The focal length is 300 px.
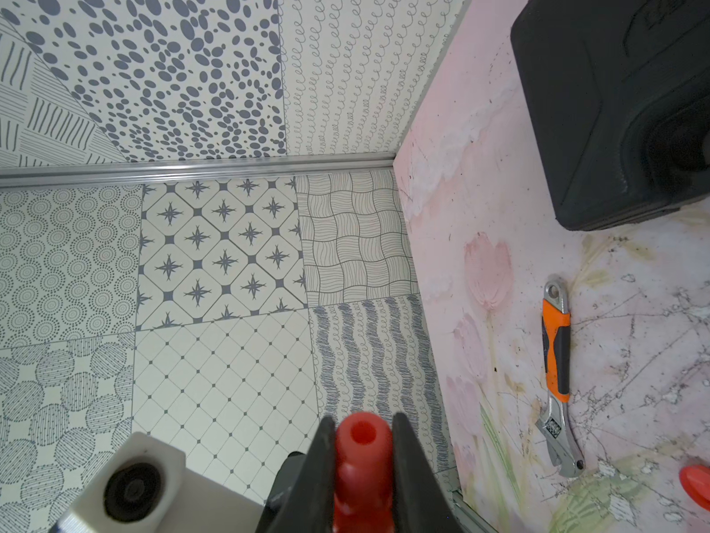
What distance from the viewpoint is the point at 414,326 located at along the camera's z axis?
70.5 cm

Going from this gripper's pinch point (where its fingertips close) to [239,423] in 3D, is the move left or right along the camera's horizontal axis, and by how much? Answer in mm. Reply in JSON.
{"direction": "left", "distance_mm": 225}

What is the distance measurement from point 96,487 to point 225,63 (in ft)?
1.747

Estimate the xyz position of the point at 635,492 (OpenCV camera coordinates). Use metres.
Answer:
(0.252, 0.189, 0.266)

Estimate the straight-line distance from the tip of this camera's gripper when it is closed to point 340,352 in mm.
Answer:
575

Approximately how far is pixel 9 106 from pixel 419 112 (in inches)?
27.40

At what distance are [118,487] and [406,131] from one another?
710mm

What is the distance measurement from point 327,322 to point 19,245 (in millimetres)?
623

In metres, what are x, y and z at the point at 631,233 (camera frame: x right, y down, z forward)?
(0.230, -0.025, 0.243)

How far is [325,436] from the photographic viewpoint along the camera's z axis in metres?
0.082

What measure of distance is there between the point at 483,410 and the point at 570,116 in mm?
417

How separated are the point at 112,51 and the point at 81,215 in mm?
356

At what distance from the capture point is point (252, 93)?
538 mm

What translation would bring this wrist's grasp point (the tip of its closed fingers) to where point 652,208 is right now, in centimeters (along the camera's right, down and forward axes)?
(18.9, -8.3, 9.1)

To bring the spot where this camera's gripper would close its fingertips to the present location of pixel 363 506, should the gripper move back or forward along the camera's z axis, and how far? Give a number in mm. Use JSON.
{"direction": "back", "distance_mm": 19}

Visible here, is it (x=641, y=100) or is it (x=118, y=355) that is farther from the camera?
(x=118, y=355)

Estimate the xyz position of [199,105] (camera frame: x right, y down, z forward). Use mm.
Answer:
(-283, -274, 542)

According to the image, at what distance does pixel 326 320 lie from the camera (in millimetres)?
669

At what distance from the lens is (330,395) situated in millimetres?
630

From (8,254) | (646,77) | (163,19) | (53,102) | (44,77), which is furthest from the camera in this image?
(8,254)

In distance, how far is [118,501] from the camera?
123mm

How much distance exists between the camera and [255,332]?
634mm

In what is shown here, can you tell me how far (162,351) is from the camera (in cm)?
59.4

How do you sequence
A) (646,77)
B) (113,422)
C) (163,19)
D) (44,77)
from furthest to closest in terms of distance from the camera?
(113,422) → (44,77) → (163,19) → (646,77)

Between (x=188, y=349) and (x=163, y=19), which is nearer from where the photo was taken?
(x=163, y=19)

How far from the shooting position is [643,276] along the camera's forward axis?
9.38 inches
